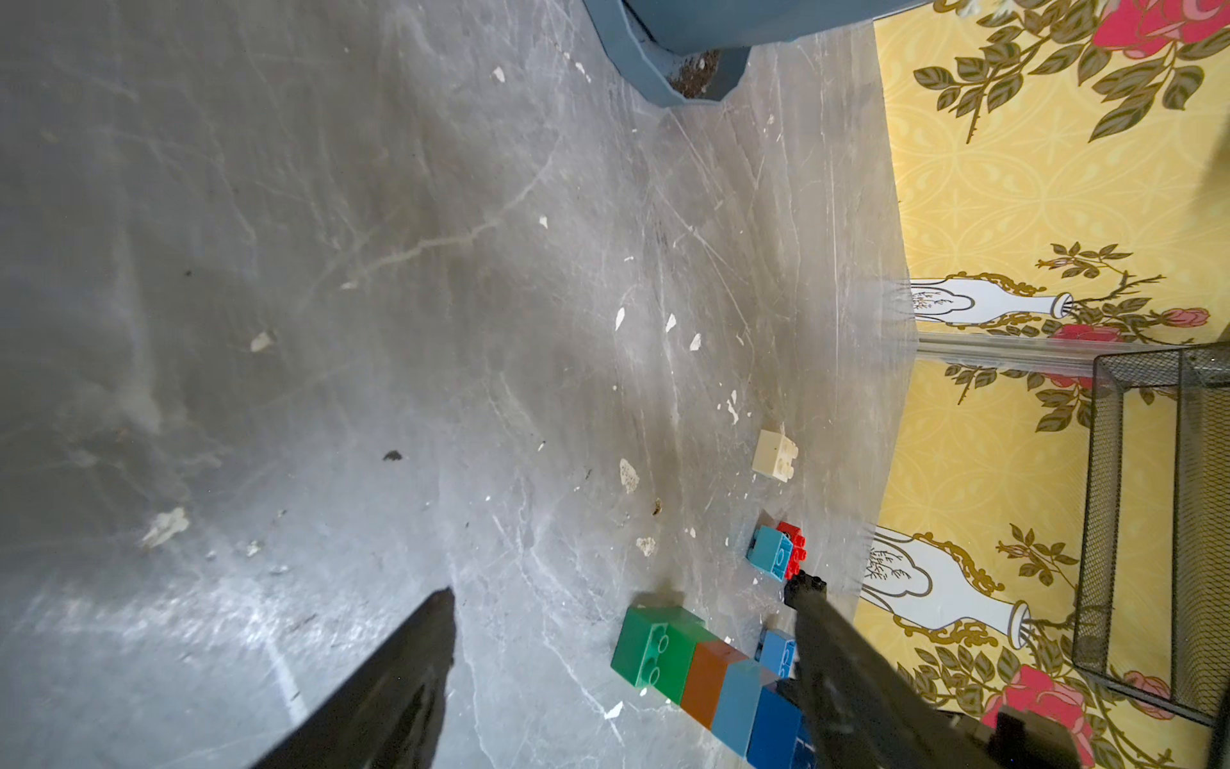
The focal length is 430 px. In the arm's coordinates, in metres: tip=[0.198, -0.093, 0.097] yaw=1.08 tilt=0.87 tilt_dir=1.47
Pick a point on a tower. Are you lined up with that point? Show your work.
Tower: at (708, 673)
Where the gripper would land if lowered vertically: (434, 490)
Offset right in the image ~ 0.117 m
Offset up in the image ~ -0.123 m
Image right, in the arm's axes = (cos(yaw), sin(yaw)) = (cos(1.08), sin(1.08)) = (0.471, 0.882)
Image up, in the arm's axes = (-sin(yaw), cos(yaw)) = (-0.882, 0.471)
Move = offset right * image right + offset up * image up = 0.117 * (0.471, 0.882) + (-0.123) * (-0.882, 0.471) = (0.164, 0.045) m
New position = tip + move = (0.198, -0.093) + (0.164, 0.045) = (0.362, -0.048) m
Length of the move = sqrt(0.164**2 + 0.045**2) = 0.170 m
Lined up (within 0.02 m)? 0.170 >= 0.02, so no
